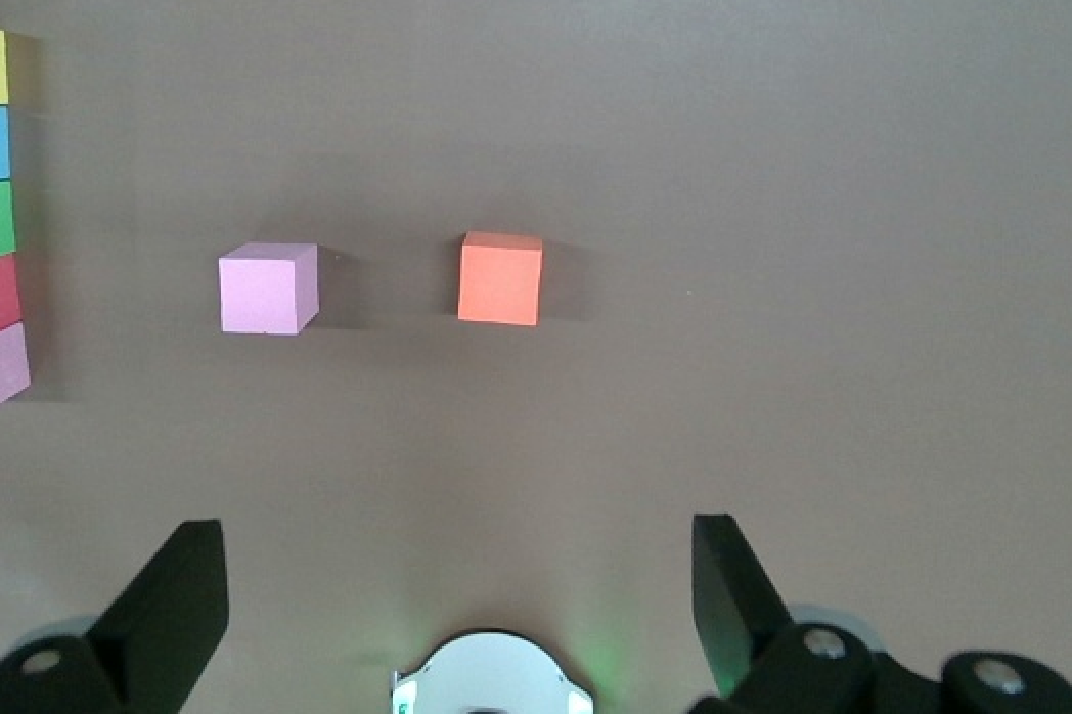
### Jaw opening for the purple block located at (269, 279)?
Close to 7.5 cm.

